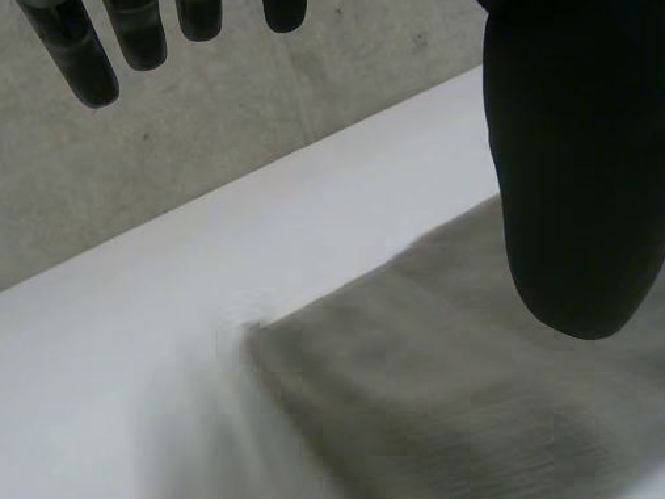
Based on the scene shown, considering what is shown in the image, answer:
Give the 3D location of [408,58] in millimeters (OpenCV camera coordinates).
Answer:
(112, -283, 758)

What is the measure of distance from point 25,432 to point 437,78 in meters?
0.70

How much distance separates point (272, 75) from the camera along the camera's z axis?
2.227 feet

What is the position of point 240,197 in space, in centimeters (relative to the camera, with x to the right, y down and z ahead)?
(-11.3, -6.4, 62.5)

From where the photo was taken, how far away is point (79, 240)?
634mm

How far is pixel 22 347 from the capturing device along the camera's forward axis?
438mm

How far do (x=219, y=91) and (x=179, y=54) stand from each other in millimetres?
67

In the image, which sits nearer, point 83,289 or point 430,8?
point 83,289

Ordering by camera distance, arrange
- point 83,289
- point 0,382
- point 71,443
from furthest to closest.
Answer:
1. point 83,289
2. point 0,382
3. point 71,443

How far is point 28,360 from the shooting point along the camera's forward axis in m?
0.41

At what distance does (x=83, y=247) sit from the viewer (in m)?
0.64

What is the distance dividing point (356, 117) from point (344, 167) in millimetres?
179

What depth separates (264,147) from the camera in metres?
0.70

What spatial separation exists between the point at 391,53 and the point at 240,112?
0.795 ft

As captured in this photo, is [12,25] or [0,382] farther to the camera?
[12,25]

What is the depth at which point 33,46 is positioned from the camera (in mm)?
553

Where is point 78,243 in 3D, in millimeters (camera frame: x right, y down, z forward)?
(-323, -7, 634)

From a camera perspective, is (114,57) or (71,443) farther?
(114,57)

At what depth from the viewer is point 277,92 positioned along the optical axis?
68.9cm

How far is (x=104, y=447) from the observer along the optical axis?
28.4 centimetres

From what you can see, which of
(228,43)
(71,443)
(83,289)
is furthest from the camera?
(228,43)

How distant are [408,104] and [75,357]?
55.9cm

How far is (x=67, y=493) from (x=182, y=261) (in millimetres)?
270
